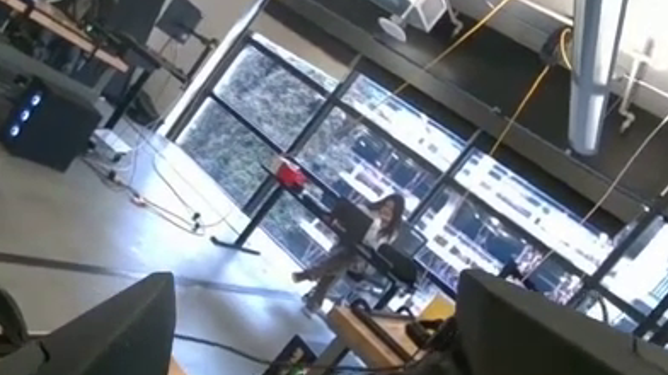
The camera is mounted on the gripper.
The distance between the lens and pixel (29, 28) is 3.25 meters.
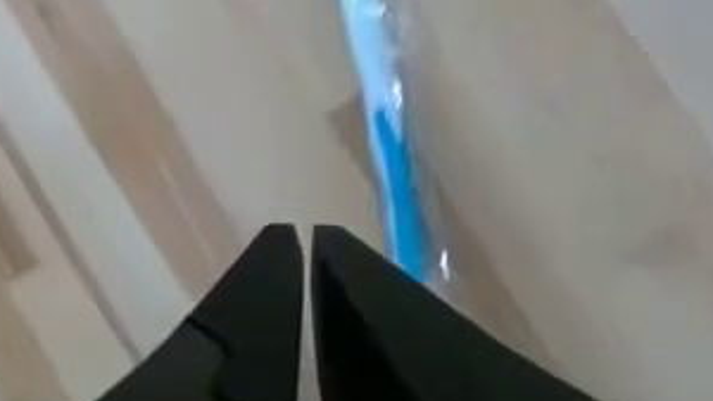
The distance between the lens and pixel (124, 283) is 0.30 meters.
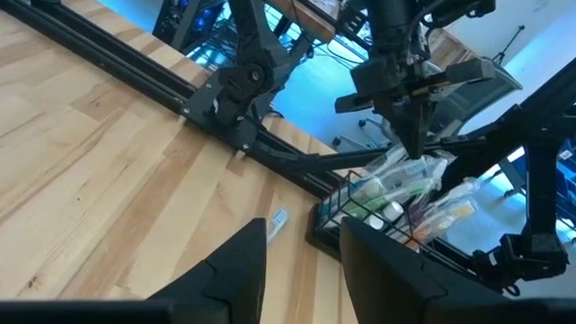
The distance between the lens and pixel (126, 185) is 0.39 meters.
